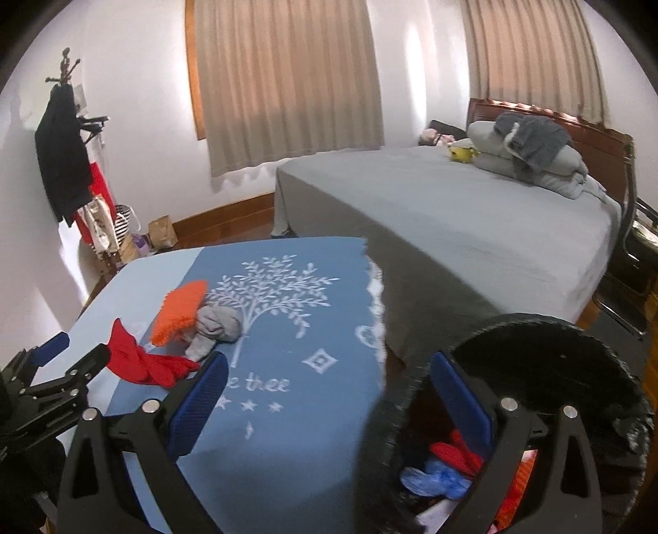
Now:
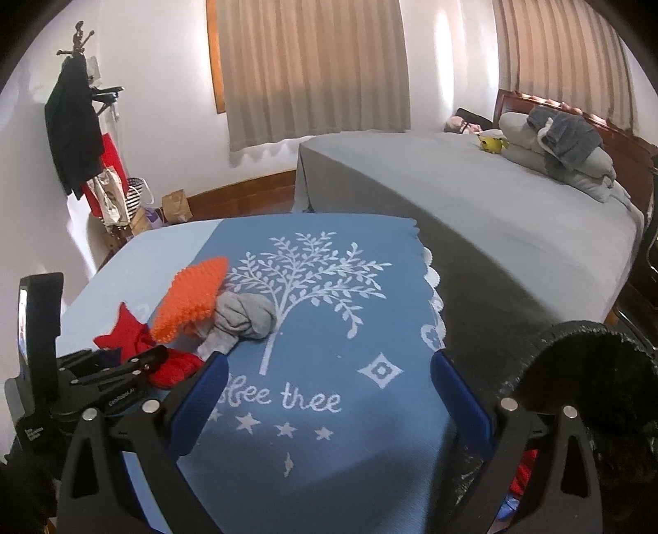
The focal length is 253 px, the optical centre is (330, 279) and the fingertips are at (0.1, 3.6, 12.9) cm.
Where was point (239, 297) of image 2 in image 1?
[214, 309]
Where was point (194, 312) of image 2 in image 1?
[181, 322]
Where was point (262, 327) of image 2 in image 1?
[232, 331]
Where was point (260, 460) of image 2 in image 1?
[229, 427]
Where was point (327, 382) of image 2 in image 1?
[280, 370]
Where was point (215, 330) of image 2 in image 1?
[198, 335]
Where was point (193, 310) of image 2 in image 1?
[180, 320]
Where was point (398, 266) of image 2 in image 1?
[344, 280]
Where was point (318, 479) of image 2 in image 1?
[270, 440]
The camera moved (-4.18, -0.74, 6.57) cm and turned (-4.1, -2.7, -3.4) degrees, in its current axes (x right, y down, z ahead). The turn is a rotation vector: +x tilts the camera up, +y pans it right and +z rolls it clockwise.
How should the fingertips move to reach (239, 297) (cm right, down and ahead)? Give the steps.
Same point in image 1: (214, 309)
Lens distortion: too large to triangulate
Depth ≈ 20.0 cm
Right of the camera ≈ -7.5 cm
Down from the camera ≈ 1.4 cm
Offset = (right, down, depth) - fingertips = (-7.5, 1.4, 20.0) - (0.1, 3.6, 12.9) = (-7.6, -2.2, 7.1) cm
Between the fingers? no
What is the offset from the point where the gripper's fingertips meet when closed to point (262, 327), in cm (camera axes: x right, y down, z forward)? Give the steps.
Same point in image 1: (232, 331)
Lens distortion: too large to triangulate
Depth ≈ 20.3 cm
Right of the camera ≈ -5.6 cm
Down from the camera ≈ 4.0 cm
Offset = (right, down, depth) - fingertips = (-5.6, 4.0, 20.3) - (0.1, 3.6, 12.9) = (-5.7, 0.4, 7.4) cm
Between the fingers? no
